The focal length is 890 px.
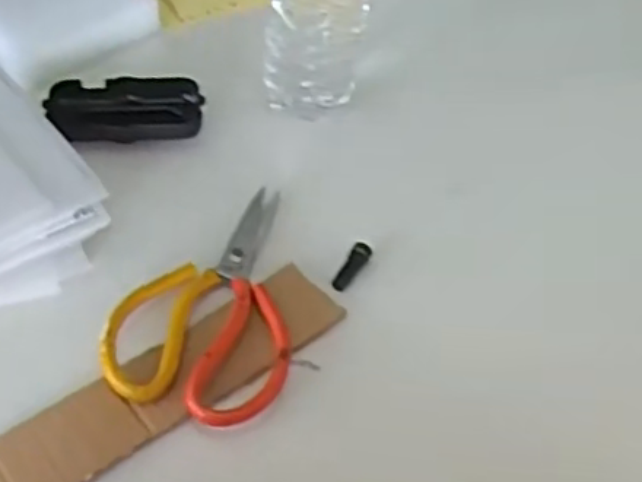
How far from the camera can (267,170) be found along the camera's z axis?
2.013 feet

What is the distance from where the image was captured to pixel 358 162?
0.632 metres

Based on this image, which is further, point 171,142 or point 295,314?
point 171,142

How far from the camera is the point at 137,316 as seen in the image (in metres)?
0.506

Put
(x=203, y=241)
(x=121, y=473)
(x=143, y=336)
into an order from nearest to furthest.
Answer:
1. (x=121, y=473)
2. (x=143, y=336)
3. (x=203, y=241)

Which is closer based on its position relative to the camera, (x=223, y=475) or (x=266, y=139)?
(x=223, y=475)

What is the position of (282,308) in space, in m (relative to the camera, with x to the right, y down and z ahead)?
(-0.023, 0.040, 0.528)

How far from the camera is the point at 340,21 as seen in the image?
61.0cm

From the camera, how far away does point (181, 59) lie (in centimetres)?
67.8

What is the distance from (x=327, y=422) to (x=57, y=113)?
28.2cm

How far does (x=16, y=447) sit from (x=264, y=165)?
25.7 centimetres

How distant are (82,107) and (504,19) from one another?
35.9 cm

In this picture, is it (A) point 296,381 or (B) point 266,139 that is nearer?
(A) point 296,381

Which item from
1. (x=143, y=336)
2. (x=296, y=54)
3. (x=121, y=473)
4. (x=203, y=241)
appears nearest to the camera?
(x=121, y=473)

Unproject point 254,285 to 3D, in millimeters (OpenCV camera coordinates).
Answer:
(-40, 27, 537)

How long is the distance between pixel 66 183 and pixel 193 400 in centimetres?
17.0

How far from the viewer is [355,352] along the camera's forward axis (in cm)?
52.2

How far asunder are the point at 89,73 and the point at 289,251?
21.1cm

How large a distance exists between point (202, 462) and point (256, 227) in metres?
0.165

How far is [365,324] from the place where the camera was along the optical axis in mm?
534

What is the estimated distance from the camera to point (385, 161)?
0.635 meters

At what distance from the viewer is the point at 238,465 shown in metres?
0.472

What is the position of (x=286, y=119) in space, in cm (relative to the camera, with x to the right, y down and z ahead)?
(-2.5, -8.8, 64.9)
